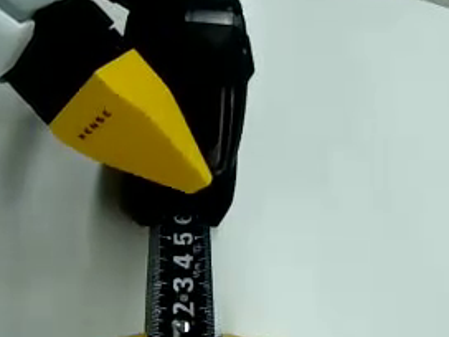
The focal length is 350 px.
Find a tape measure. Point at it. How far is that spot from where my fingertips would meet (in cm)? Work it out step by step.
Where the fingertips would meet: at (201, 330), depth ≈ 12.5 cm
Tape measure: at (179, 299), depth ≈ 11.8 cm
Ahead = object depth - fingertip depth = 11.8 - 12.5 = -0.7 cm
Right of the fingertips ≈ -0.8 cm
Down from the fingertips ≈ -1.6 cm
Straight-line distance = sqrt(ahead^2 + right^2 + down^2) = sqrt((-0.7)^2 + (-0.8)^2 + (-1.6)^2) = 1.9 cm
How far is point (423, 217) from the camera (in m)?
0.16
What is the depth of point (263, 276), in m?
0.14
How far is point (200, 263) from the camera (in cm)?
12.8
